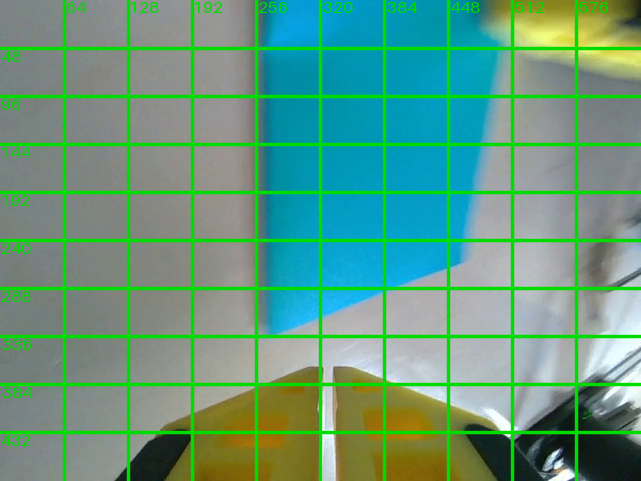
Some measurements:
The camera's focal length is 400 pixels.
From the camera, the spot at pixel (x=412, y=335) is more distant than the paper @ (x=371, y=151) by 5.2 cm.
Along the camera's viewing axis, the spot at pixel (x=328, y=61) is 10.0 cm out.
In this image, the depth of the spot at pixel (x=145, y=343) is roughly 9.8 cm.
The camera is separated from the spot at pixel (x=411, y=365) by 18.0 cm.
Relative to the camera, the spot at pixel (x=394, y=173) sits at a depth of 12.9 cm.
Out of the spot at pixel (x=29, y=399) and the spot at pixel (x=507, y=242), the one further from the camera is the spot at pixel (x=507, y=242).
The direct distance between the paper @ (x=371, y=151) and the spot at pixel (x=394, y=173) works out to 1.4 cm.
